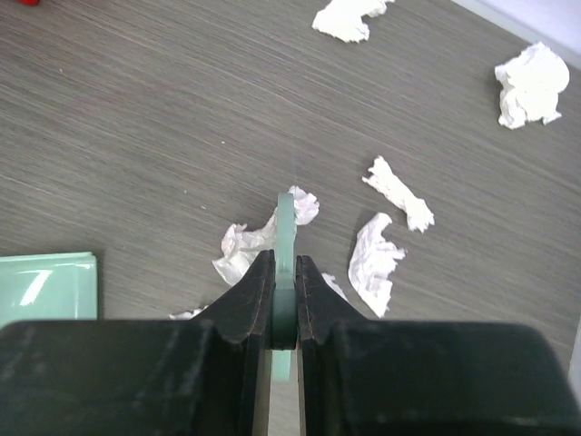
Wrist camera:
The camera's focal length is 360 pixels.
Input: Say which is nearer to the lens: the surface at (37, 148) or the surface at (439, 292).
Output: surface at (37, 148)
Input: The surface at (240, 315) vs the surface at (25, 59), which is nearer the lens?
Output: surface at (240, 315)
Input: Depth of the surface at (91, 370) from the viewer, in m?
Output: 0.031
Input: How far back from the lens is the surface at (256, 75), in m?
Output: 0.346
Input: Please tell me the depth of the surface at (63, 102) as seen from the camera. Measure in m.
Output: 0.308
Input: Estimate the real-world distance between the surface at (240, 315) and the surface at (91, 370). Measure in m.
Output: 0.050
